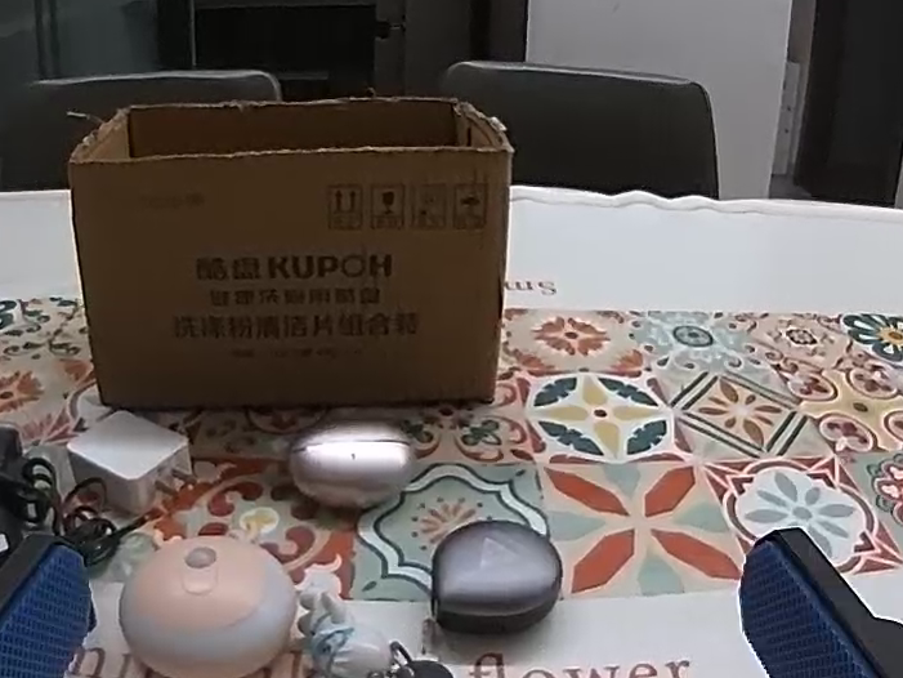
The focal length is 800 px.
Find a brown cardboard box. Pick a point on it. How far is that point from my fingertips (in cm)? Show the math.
Where the fingertips would meet: pixel (417, 529), depth ≈ 12.9 cm
Brown cardboard box: pixel (259, 251), depth ≈ 39.7 cm
Ahead = object depth - fingertip depth = 39.7 - 12.9 = 26.8 cm
Right of the fingertips ≈ -7.8 cm
Down from the fingertips ≈ -6.6 cm
Distance = √(ahead² + right² + down²) = √(26.8² + (-7.8)² + (-6.6)²) = 28.7 cm
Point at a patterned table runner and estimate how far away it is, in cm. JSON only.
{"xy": [653, 444], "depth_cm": 42.0}
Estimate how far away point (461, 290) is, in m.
0.419
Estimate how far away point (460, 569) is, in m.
0.301
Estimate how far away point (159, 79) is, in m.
0.894
